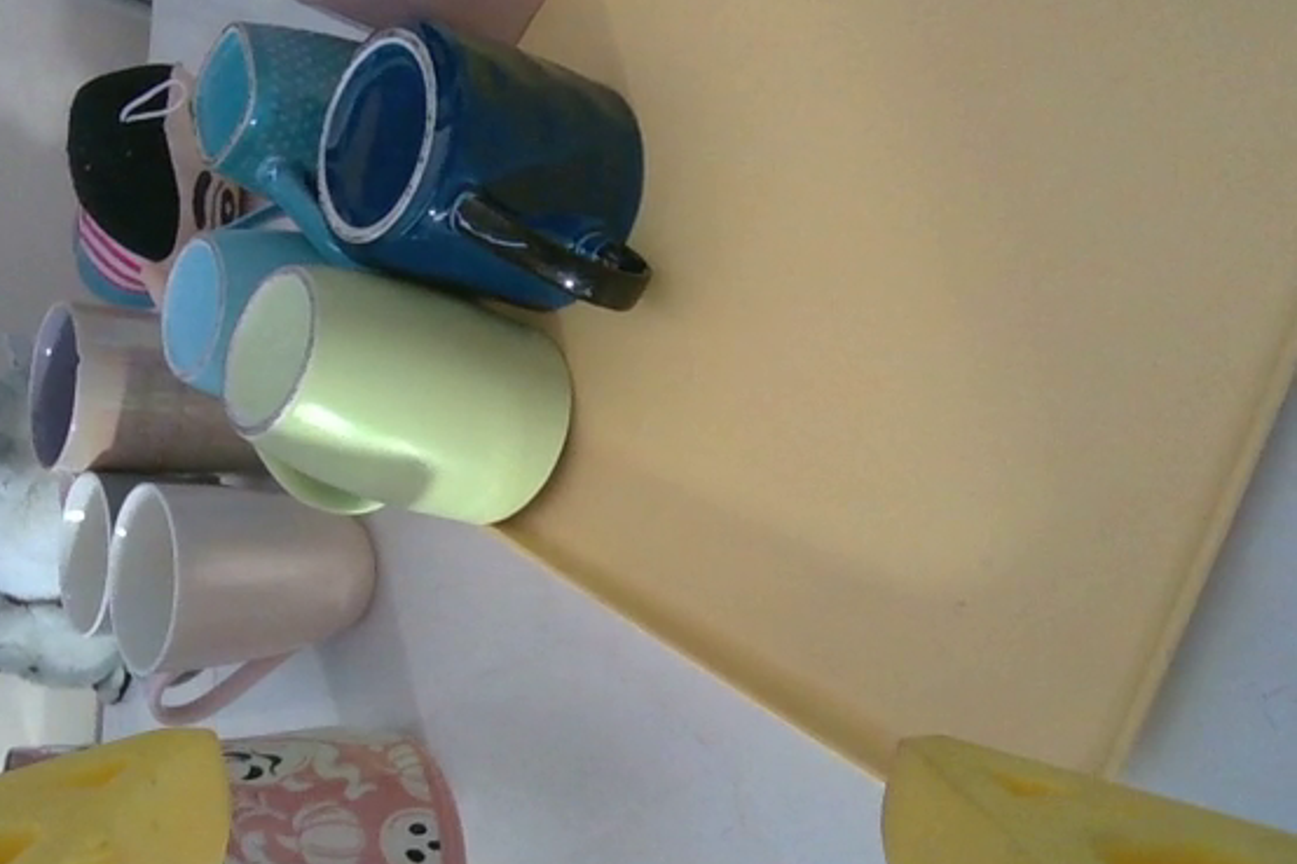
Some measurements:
- On which side should I place a label so it sits over the yellow tray at column 930, row 408, left or right? Return JSON.
- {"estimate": "right"}
- If this photo were flipped top-to-bottom, on which side of centre would the yellow tray at column 930, row 408 be: right or left? Return JSON.
- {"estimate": "right"}
